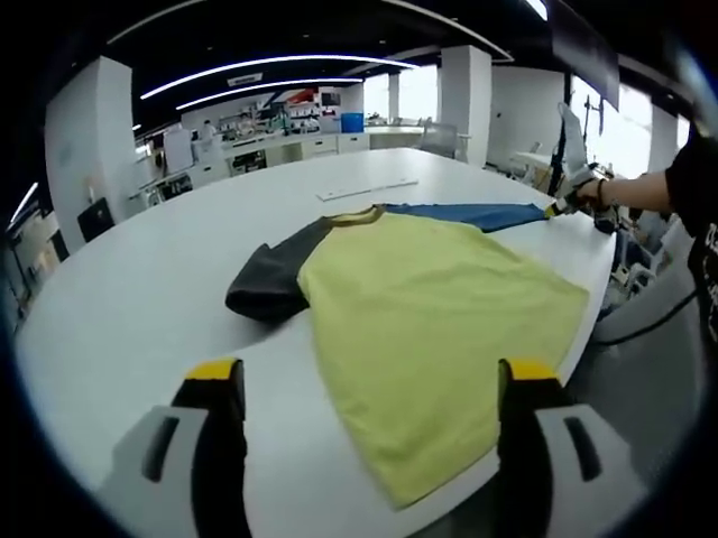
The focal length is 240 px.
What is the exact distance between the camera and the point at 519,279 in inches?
11.76

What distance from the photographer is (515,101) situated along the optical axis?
3.354 m

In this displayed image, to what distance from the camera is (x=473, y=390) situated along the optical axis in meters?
0.177

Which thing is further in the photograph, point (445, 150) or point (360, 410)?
point (445, 150)

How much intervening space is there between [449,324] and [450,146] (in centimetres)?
292.7

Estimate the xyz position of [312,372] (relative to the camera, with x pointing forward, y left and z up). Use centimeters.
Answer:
(20.2, 5.3, -10.3)

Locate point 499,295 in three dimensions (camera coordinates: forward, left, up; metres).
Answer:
(0.275, -0.173, -0.042)

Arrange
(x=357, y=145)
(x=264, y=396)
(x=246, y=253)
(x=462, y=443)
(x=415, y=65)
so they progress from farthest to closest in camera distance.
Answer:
(x=415, y=65) > (x=357, y=145) > (x=246, y=253) > (x=264, y=396) > (x=462, y=443)

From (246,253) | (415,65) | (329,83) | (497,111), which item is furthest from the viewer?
(329,83)

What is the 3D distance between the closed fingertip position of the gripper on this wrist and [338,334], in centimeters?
11.6

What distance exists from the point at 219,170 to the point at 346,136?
1381 millimetres

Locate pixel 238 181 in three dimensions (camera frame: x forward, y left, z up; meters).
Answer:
(0.829, 0.536, 0.341)

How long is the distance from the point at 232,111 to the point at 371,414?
7600mm

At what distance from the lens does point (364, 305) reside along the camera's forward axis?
27.0 cm

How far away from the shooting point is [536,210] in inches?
20.44

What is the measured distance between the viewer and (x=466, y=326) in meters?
0.239

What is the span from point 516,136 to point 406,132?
288.3cm

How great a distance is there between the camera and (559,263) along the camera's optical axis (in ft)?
1.084

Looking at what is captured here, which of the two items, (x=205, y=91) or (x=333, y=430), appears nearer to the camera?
(x=333, y=430)

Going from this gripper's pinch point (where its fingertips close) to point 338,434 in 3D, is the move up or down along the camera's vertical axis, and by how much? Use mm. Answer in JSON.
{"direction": "down", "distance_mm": 87}

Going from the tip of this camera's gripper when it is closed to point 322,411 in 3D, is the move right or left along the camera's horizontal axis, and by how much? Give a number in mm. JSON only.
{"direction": "left", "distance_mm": 36}

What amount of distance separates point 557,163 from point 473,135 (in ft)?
12.317

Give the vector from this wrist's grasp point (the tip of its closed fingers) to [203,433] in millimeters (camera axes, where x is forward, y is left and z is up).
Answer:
(-79, 49, -3)

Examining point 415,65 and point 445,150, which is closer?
point 445,150

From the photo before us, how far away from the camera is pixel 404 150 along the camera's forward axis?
1173 millimetres

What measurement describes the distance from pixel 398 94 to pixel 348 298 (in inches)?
277.57

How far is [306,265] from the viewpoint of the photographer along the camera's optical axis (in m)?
0.325
